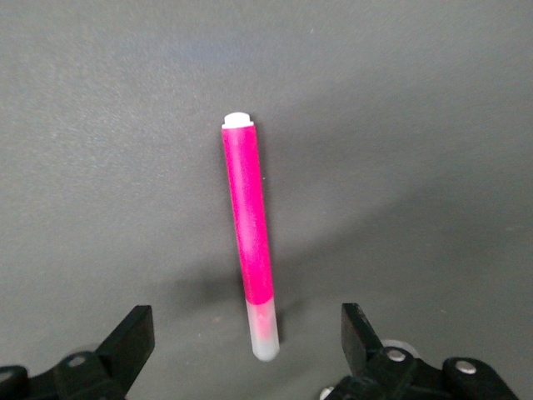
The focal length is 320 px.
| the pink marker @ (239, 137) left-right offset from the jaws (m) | left by 0.003 |
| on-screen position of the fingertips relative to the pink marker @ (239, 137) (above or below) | below |
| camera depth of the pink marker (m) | 0.148 |
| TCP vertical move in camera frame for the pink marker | up |
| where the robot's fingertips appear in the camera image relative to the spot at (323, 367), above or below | above |
